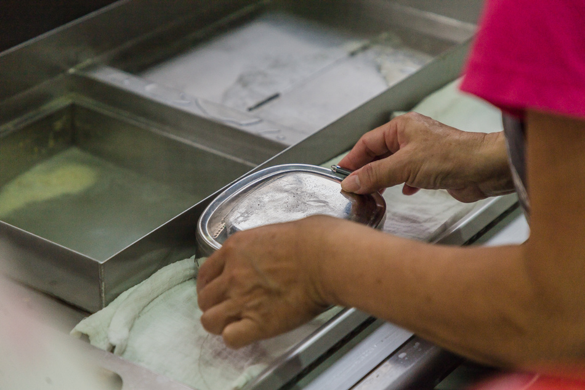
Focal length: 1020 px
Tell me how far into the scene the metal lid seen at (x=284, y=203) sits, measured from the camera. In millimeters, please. about 927mm
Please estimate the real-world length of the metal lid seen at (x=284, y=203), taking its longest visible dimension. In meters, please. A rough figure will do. about 0.17m
